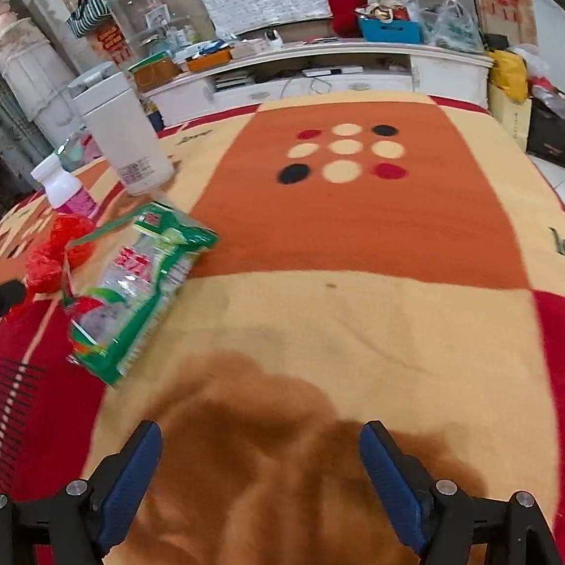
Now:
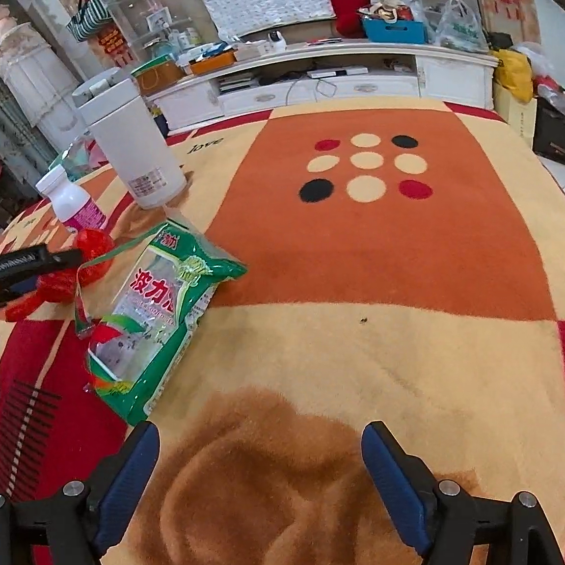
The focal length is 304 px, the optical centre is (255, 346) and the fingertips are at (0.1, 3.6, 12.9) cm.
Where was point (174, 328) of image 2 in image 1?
[150, 295]
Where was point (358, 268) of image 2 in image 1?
[328, 241]
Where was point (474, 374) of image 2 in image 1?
[443, 338]
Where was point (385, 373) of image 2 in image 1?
[351, 335]
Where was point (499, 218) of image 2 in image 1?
[473, 196]
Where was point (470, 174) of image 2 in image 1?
[447, 158]
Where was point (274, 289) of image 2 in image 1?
[248, 260]
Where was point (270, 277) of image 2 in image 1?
[244, 249]
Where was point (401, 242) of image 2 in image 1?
[372, 218]
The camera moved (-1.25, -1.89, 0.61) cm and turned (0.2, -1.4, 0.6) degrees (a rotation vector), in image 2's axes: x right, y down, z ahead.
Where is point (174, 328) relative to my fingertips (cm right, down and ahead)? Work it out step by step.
Match in image 1: (150, 295)
Lens distortion: too large to triangulate
Depth by eye ≈ 15.7 cm
Right of the camera = (x - centre x) × depth / focal length = (174 - 255) × 15.7 / 304 = -4.2 cm
Down from the camera = (y - centre y) × depth / focal length = (328 - 346) × 15.7 / 304 = -0.9 cm
Offset = (right, down, depth) - fingertips = (-4.2, -0.9, 15.7) - (0.1, 3.6, 12.9) = (-4.3, -4.5, 2.8) cm
Between the fingers? no
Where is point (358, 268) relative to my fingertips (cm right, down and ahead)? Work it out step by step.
Match in image 1: (328, 241)
Lens distortion: too large to triangulate
Depth by eye ≈ 17.4 cm
Right of the camera ≈ 6.3 cm
Down from the camera ≈ -4.8 cm
Offset = (right, down, depth) - fingertips = (6.3, -4.8, 17.4) - (0.1, 3.6, 12.9) = (6.2, -8.4, 4.5) cm
Between the fingers? no
